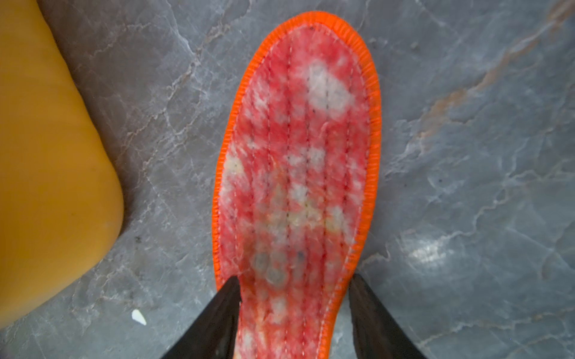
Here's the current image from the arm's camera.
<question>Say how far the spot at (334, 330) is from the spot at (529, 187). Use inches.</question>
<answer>Best guess: 3.9 inches.</answer>
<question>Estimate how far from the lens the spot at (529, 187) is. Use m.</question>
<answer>Roughly 0.076 metres from the viewpoint.</answer>
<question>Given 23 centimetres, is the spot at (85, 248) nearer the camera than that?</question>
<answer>yes</answer>
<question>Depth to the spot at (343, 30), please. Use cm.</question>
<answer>8.1 centimetres from the camera.</answer>
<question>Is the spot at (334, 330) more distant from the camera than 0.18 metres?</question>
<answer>no</answer>
